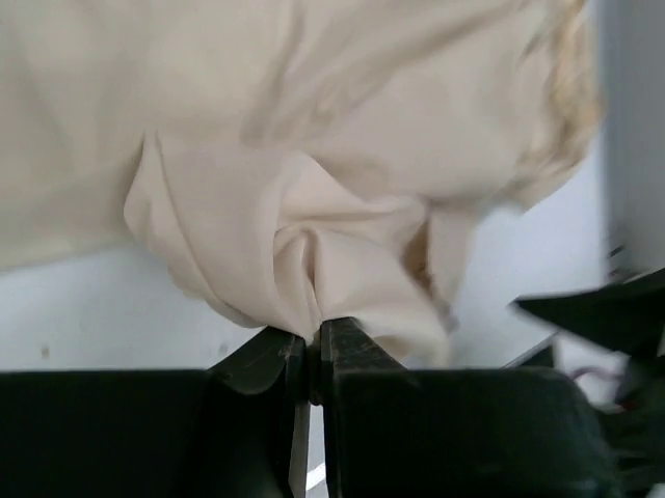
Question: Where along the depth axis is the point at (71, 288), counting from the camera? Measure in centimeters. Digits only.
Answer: 24.8

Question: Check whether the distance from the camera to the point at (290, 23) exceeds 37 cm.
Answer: Nope

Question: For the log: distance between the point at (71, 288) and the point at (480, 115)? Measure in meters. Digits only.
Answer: 0.328

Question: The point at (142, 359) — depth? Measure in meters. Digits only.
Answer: 0.275

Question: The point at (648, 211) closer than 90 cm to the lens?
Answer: Yep

